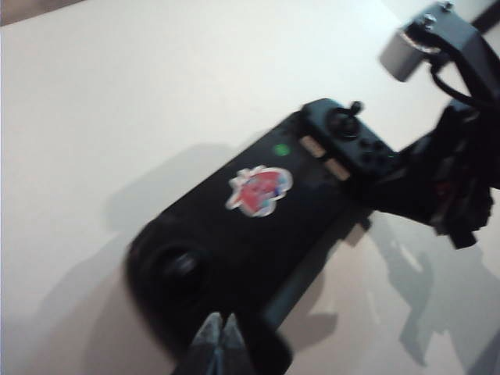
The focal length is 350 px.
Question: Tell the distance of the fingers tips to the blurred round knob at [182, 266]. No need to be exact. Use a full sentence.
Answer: The blurred round knob at [182, 266] is located 93 mm from the end effector's fingertips.

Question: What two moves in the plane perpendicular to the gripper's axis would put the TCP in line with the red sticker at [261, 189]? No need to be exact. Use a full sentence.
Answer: To line the gripper up with the red sticker at [261, 189] in its own frame, it should move 11 mm right and 36 mm down.

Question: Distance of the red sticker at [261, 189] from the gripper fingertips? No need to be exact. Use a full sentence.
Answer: From the fingertips, the distance to the red sticker at [261, 189] comes to 147 mm.

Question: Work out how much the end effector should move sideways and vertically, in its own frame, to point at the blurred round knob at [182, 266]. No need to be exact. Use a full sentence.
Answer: The sideways and vertical offset from the gripper's axis to the blurred round knob at [182, 266] is 30 mm left and 45 mm down.

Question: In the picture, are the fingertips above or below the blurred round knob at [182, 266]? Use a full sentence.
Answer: The fingertips appear below the blurred round knob at [182, 266] in the picture.

